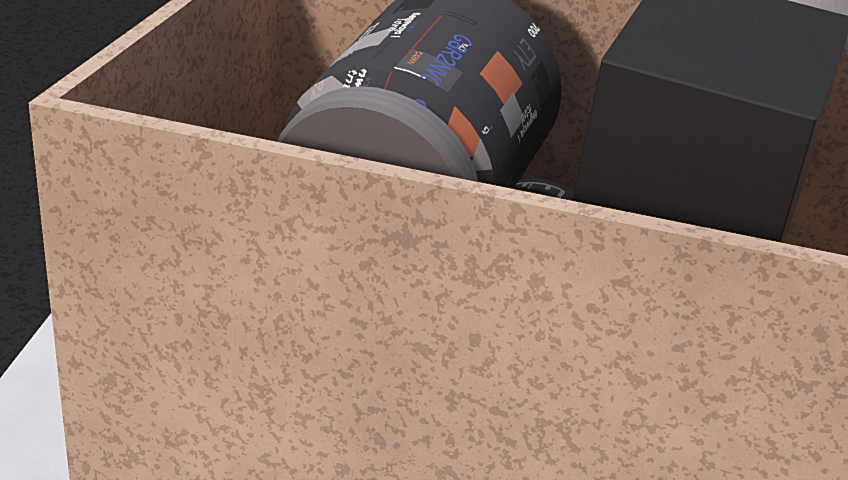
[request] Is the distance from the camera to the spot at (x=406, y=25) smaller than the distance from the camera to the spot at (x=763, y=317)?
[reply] no
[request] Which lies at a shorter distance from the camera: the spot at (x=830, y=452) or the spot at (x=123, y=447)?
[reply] the spot at (x=830, y=452)
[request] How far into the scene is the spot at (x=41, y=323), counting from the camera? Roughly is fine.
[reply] approx. 96 in
